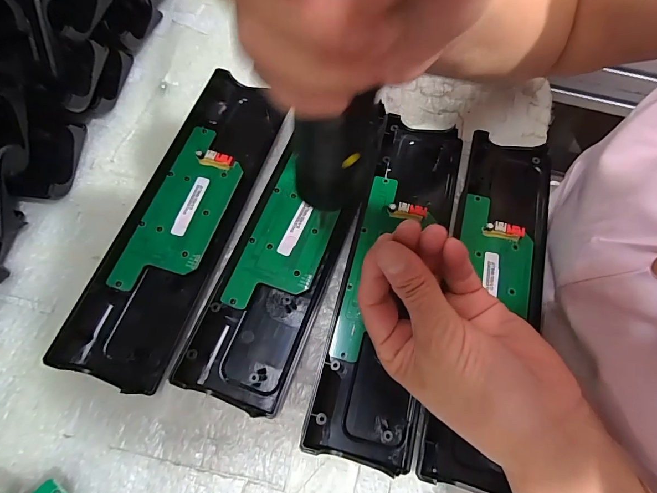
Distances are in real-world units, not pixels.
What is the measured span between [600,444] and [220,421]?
0.206 m

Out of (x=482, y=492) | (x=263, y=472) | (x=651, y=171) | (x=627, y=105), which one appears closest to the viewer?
(x=651, y=171)

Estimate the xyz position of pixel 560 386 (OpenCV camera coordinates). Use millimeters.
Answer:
(103, 62, 151)

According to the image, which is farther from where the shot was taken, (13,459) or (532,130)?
(532,130)

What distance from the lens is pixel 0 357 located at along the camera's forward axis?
25.6 centimetres

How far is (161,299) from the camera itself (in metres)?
0.260

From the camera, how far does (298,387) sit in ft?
0.798

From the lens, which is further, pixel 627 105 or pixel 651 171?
pixel 627 105

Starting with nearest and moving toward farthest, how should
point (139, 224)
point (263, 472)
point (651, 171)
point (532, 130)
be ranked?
point (651, 171) → point (263, 472) → point (139, 224) → point (532, 130)

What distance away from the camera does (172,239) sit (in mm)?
267

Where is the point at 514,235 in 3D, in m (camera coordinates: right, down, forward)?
(0.137, -0.008, 0.251)

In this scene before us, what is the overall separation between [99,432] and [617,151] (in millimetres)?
340

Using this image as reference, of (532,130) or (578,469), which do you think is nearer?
(578,469)

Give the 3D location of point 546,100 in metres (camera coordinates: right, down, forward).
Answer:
(0.203, -0.135, 0.309)

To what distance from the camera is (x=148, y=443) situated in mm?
235

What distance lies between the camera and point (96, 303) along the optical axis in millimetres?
250

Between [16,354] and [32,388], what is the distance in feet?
0.089

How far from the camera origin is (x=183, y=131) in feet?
0.936

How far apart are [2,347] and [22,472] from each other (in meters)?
0.081

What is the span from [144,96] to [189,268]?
0.176 metres

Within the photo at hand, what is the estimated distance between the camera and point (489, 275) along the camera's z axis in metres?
0.247

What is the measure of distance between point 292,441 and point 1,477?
172 mm

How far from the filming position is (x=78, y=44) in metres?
0.284
